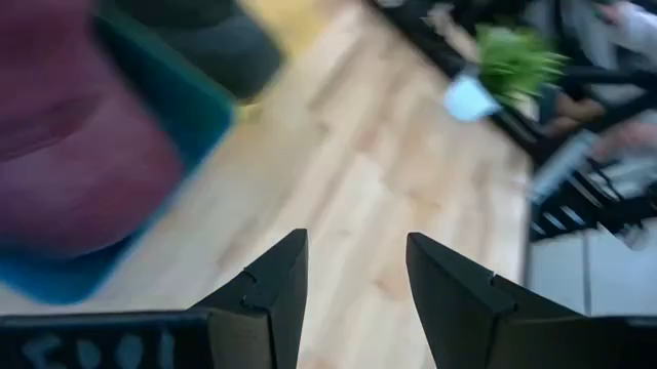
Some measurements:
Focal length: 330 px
**Question:** i need the depth for the spot at (97, 138)
Roughly is fine. Don't use digits.
**Answer:** Two hundred eighteen millimetres

**Question:** i need the depth for the spot at (322, 135)
Roughly is fine. Don't use digits.
**Answer:** Four hundred eight millimetres

**Question:** i need the depth for the spot at (47, 203)
Roughly is fine. Don't use digits.
**Answer:** One hundred ninety-eight millimetres

